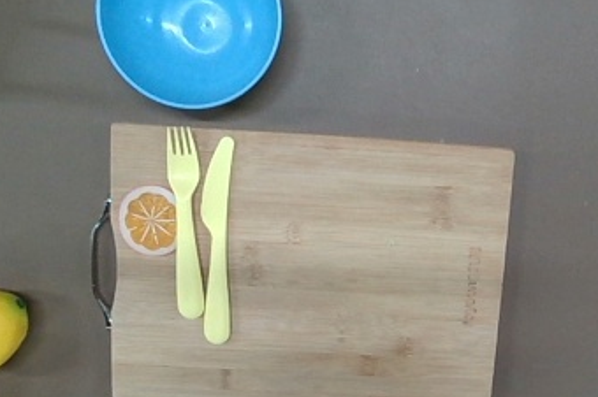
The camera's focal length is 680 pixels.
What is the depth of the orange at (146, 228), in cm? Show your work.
Physical size: about 5.5 cm
Endpoints: (146, 187), (146, 253)
Size in pixels = 253 - 187 = 66 px
Distance = focal length * physical size / size in pixels = 680 * 5.5 / 66 = 56.7 cm
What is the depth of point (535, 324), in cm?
60.3
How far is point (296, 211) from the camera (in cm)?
56.4
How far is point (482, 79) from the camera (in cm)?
56.7
